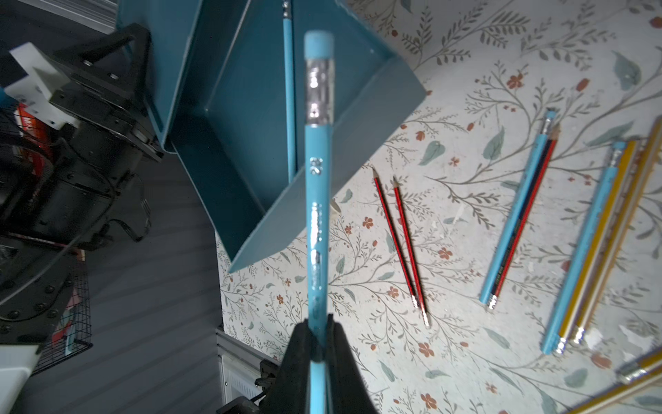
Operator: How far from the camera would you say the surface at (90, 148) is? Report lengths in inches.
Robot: Estimated at 9.2 inches.
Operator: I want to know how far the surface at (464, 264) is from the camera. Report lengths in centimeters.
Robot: That's 26.7 centimeters.
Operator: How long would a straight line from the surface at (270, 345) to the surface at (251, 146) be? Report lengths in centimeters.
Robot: Roughly 43.2 centimeters.
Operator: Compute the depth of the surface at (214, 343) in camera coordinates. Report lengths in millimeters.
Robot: Approximately 660 millimeters.
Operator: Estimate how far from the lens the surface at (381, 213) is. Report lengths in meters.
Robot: It's 0.326 meters away.
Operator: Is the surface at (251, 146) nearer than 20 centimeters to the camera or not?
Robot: No
